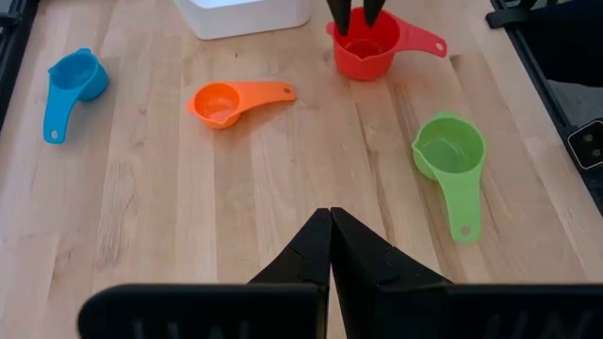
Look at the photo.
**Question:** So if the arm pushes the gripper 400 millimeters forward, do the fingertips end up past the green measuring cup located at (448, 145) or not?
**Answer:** Yes

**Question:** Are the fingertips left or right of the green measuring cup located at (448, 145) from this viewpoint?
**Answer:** Left

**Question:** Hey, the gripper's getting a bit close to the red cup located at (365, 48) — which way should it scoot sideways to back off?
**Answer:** Left

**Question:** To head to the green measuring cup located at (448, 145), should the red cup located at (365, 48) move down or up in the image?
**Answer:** Down

